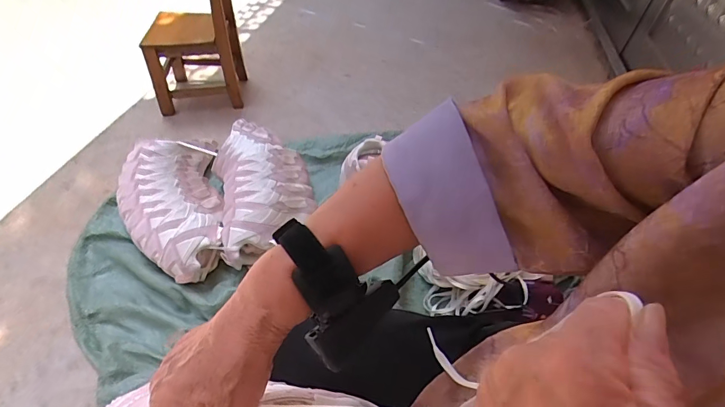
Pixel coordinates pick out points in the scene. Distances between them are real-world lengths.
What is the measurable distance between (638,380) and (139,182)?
106.1 cm

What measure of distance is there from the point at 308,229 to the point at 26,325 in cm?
93.5

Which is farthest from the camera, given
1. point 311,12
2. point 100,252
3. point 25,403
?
point 311,12

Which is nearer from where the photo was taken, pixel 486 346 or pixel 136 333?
pixel 486 346

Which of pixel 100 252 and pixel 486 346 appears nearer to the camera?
pixel 486 346

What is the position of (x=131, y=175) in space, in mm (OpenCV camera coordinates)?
(-582, -70, 998)

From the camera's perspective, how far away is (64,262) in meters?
0.958

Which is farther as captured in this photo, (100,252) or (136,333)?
(100,252)

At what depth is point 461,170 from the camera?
254 mm

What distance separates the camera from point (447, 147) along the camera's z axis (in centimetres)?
25.7

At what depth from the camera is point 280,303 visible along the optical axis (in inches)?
9.50

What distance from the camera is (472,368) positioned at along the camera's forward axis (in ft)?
1.197

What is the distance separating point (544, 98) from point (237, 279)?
2.673ft

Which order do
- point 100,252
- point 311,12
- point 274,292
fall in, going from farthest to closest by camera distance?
point 311,12, point 100,252, point 274,292

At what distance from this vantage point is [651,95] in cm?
21.2

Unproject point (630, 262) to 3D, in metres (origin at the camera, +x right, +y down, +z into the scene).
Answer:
(0.132, 0.029, 0.196)

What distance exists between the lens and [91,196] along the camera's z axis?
3.688 feet

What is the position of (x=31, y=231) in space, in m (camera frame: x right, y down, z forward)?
(-0.864, 0.073, 1.035)

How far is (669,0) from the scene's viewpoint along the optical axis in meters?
1.590

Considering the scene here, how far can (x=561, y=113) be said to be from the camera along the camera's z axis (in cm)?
22.4

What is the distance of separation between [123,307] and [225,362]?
0.766 metres

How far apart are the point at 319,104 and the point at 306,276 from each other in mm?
1294

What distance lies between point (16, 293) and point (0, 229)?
0.255 metres
